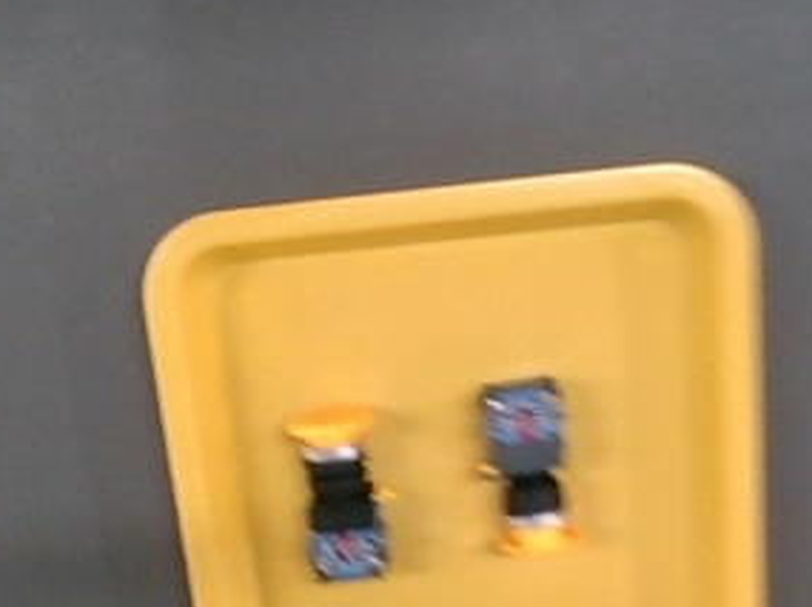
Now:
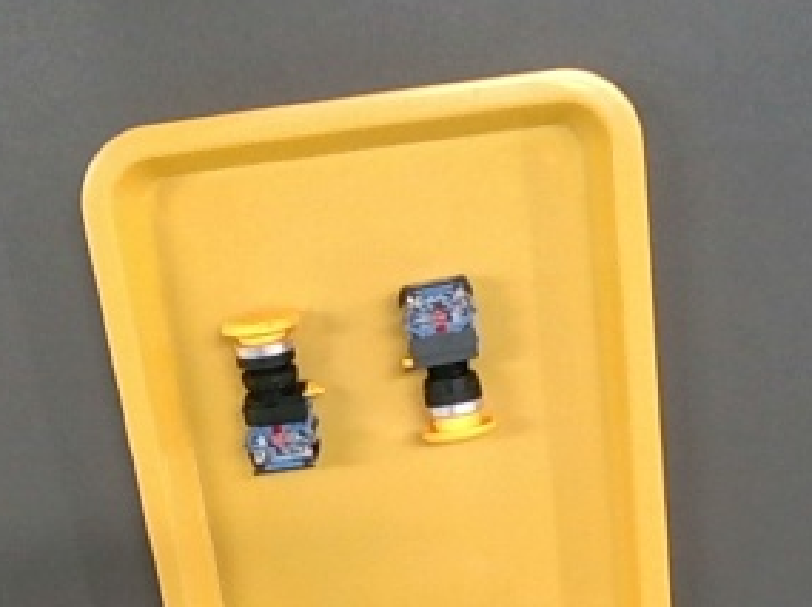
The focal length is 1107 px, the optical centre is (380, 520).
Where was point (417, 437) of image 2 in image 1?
[493, 546]
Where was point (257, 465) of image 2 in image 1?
[320, 573]
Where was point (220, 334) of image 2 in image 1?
[286, 433]
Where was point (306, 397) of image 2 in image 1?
[375, 501]
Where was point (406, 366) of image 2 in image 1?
[484, 471]
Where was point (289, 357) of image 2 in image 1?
[359, 461]
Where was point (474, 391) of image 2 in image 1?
[556, 501]
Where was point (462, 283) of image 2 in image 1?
[549, 385]
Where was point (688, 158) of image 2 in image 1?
[797, 258]
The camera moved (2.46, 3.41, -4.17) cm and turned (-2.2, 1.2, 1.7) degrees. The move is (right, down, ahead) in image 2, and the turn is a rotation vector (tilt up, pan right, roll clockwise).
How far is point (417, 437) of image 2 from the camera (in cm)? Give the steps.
Same point in image 1: (493, 546)
Lens distortion: small
Corrected for the turn = (493, 546) rotated by (2.2, -1.2, -1.7) degrees = (470, 500)
Shift in y = 500 - 437 = 63 px
Pixels from centre = 500 - 520 = -20 px
Depth = (focal length × move down - pixels from centre × move ahead) / shift = (1107 × 3.41 - (-20) × (-4.17)) / 63 = (3774.87 - 83.4) / 63 = 3691.47 / 63 = 58.6 cm
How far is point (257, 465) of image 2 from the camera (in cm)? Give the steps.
Same point in image 1: (320, 573)
Lens distortion: small
Corrected for the turn = (320, 573) rotated by (2.2, -1.2, -1.7) degrees = (298, 533)
Shift in y = 533 - 465 = 68 px
Pixels from centre = 533 - 520 = 13 px
Depth = (focal length × move down - pixels from centre × move ahead) / shift = (1107 × 3.41 - 13 × (-4.17)) / 68 = (3774.87 - (-54.21)) / 68 = 3829.08 / 68 = 56.3 cm
